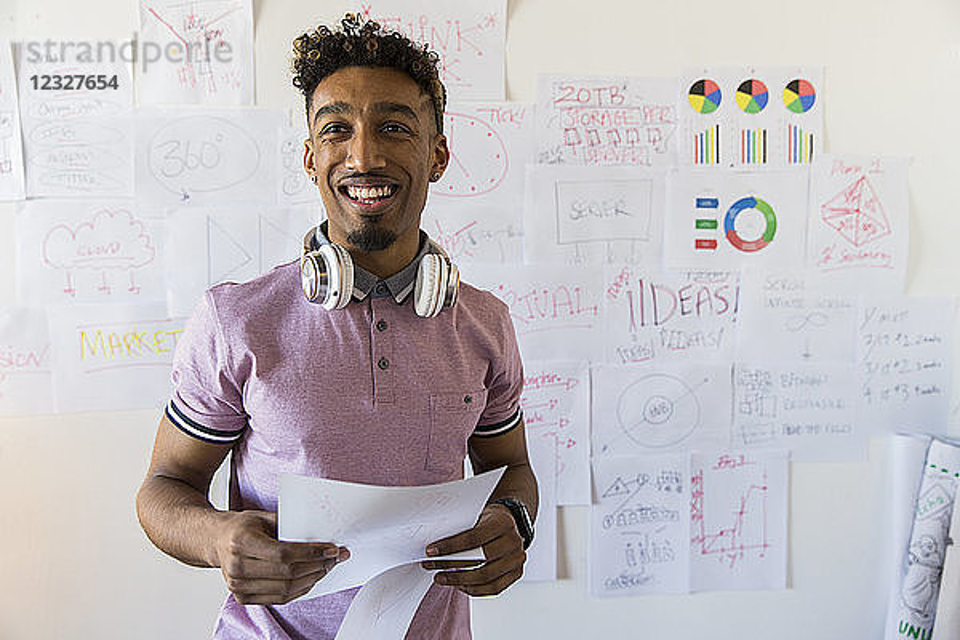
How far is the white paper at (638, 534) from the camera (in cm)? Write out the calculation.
Opposite edges: (638, 455), (638, 595)
Real size ≈ 33.7 cm
Size in pixels = 595 - 455 = 140 px
Focal length ≈ 890 px
Distance = focal length * real size / size in pixels = 890 * 33.7 / 140 = 214.2 cm
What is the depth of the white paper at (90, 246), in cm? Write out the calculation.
Opposite edges: (16, 251), (163, 251)
Real size ≈ 32.2 cm
Size in pixels = 163 - 16 = 147 px
Distance = focal length * real size / size in pixels = 890 * 32.2 / 147 = 195.0 cm
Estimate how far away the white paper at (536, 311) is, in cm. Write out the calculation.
Opposite edges: (463, 280), (603, 280)
Real size ≈ 33.0 cm
Size in pixels = 603 - 463 = 140 px
Distance = focal length * real size / size in pixels = 890 * 33.0 / 140 = 209.8 cm
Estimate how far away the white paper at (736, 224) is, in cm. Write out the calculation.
Opposite edges: (663, 220), (808, 220)
Real size ≈ 34.6 cm
Size in pixels = 808 - 663 = 145 px
Distance = focal length * real size / size in pixels = 890 * 34.6 / 145 = 212.4 cm
